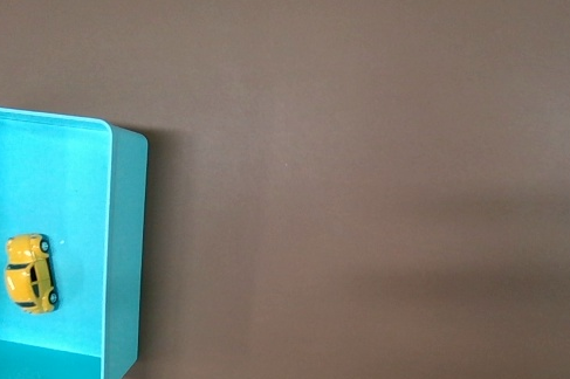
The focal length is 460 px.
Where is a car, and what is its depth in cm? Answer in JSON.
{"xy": [31, 273], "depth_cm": 56.6}
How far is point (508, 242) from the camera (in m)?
0.524
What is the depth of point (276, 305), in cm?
56.9
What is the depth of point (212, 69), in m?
0.525
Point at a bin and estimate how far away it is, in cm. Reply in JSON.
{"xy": [125, 267], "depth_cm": 53.3}
